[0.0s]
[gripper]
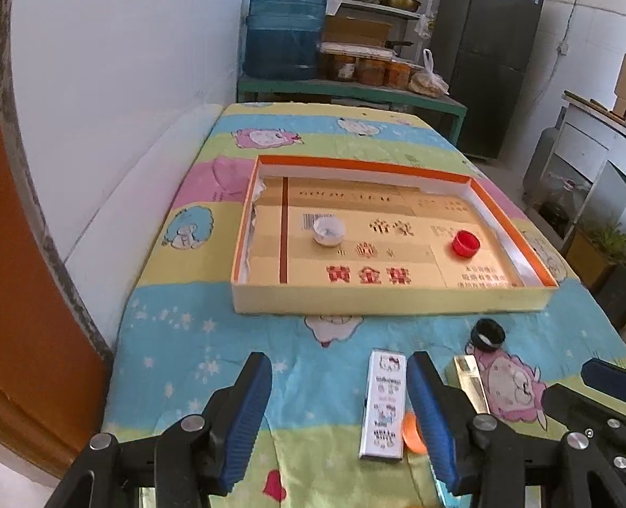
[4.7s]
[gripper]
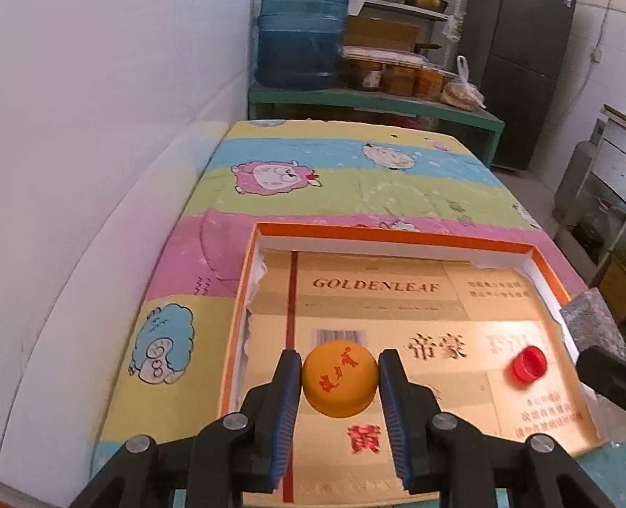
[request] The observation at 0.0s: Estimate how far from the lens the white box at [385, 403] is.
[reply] approx. 0.186 meters
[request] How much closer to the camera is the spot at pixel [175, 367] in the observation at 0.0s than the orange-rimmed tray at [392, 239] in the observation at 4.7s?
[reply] 0.103 meters
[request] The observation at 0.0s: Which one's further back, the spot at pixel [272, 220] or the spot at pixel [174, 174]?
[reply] the spot at pixel [174, 174]
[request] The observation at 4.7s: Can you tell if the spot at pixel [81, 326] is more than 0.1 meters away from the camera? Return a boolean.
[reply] true
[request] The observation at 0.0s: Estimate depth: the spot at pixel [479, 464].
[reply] approx. 0.057 meters
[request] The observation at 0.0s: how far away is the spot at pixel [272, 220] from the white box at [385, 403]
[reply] approx. 0.209 meters
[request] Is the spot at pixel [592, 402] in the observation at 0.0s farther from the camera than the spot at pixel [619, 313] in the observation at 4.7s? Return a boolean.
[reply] false
